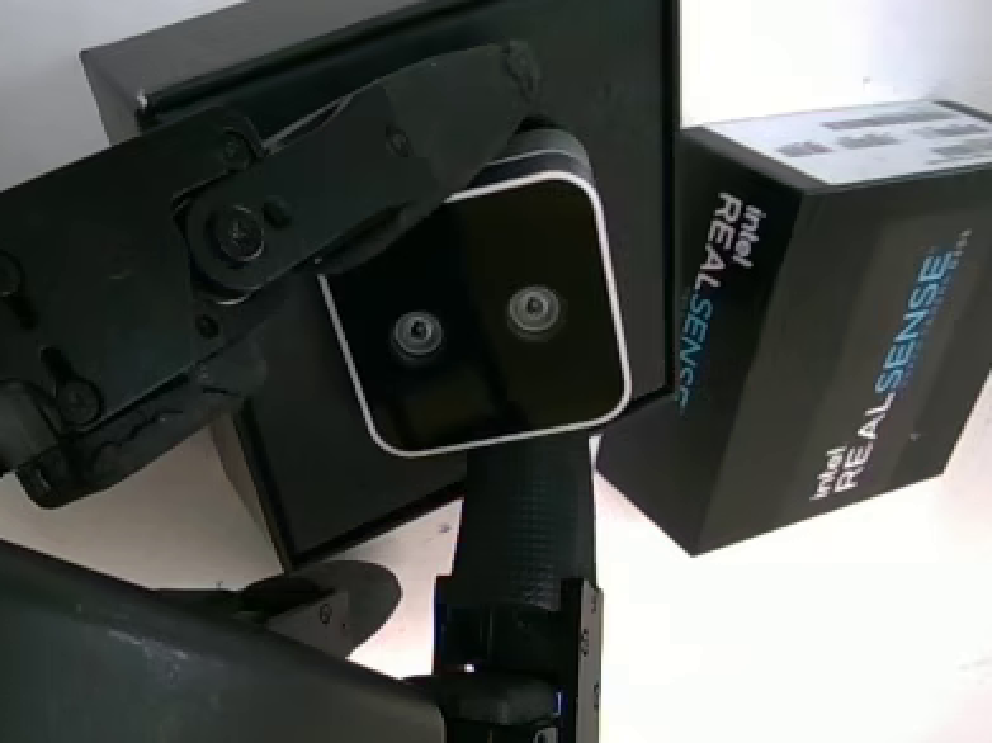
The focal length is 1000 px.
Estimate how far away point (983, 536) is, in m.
0.389
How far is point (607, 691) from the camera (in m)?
0.322
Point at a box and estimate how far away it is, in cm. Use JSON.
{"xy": [861, 244], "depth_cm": 19.9}
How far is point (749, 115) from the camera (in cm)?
21.9
